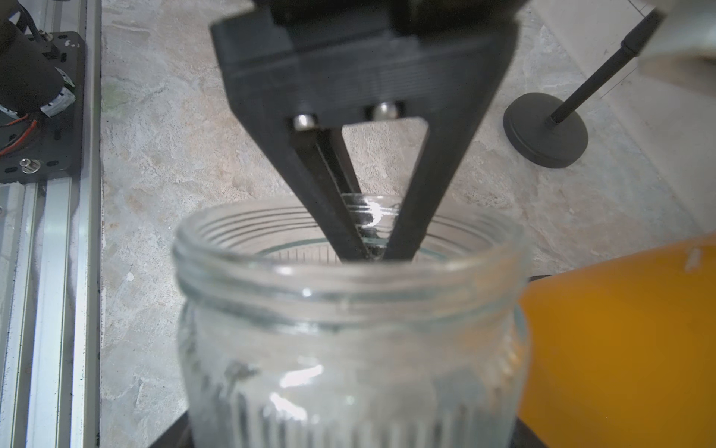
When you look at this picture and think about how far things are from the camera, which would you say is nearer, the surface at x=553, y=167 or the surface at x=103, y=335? surface at x=103, y=335
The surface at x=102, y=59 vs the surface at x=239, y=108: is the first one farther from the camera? yes
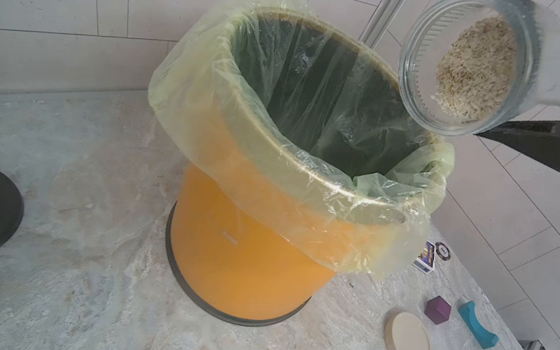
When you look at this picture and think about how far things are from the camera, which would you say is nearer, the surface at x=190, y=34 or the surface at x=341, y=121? surface at x=190, y=34
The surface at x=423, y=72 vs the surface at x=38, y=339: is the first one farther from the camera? no
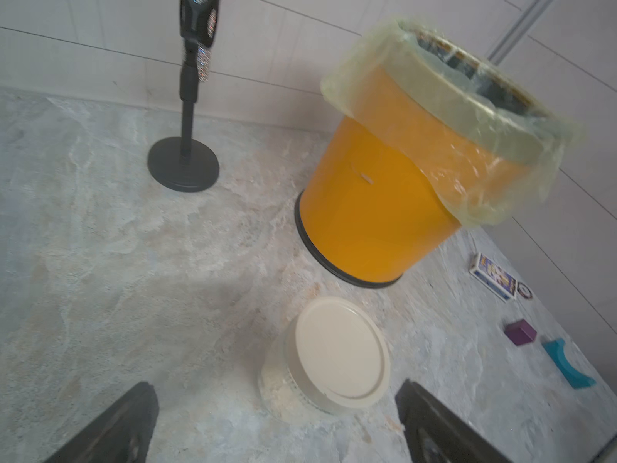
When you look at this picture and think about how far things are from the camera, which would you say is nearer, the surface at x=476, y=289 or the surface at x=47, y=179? surface at x=47, y=179
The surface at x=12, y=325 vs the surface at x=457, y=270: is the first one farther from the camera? no
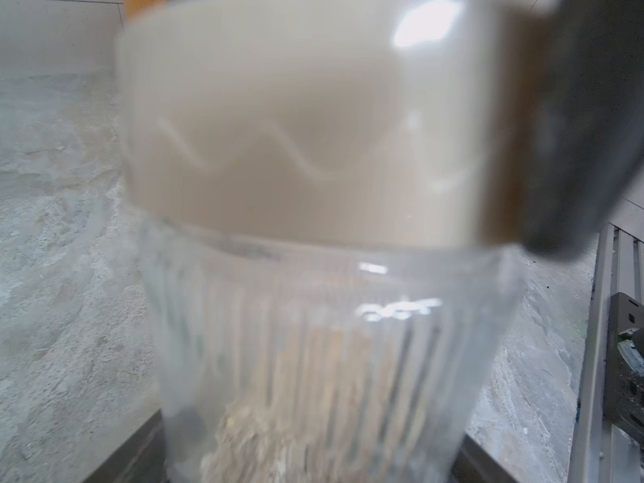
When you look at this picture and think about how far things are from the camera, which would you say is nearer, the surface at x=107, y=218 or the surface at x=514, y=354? surface at x=107, y=218
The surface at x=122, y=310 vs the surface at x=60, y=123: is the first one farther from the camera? no
